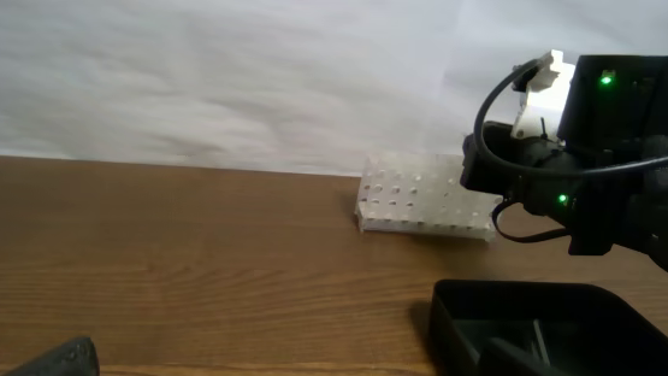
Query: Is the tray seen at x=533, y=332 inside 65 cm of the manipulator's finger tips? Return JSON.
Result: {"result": true}
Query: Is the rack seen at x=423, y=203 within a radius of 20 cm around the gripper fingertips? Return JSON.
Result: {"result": false}
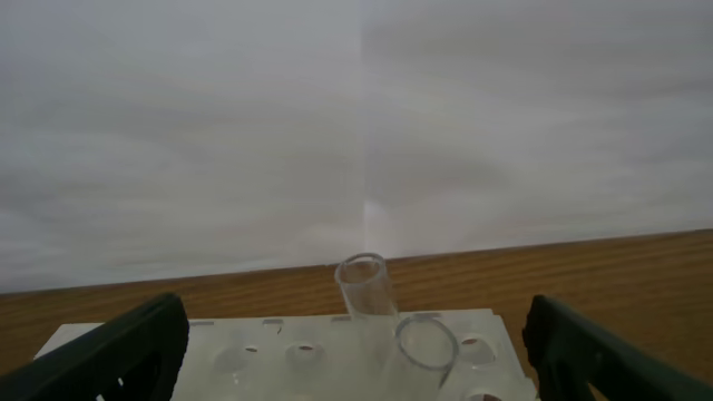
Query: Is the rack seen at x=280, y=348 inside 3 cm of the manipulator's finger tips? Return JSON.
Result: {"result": false}
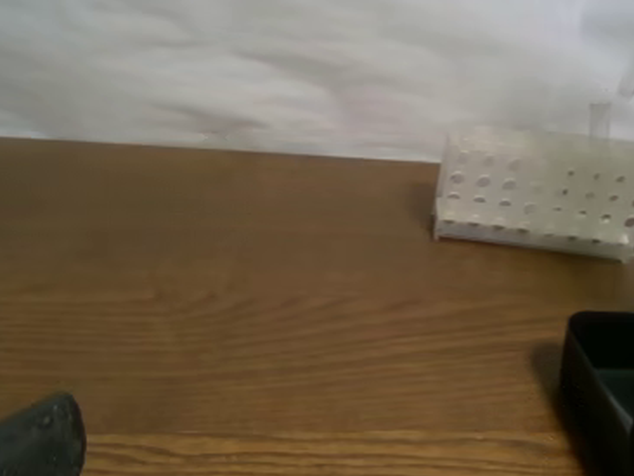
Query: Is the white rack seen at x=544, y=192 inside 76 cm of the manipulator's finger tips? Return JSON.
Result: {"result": true}
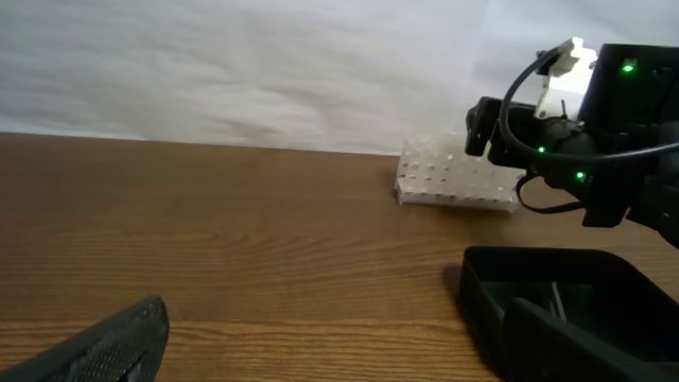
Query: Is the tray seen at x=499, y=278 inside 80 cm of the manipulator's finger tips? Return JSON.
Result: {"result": true}
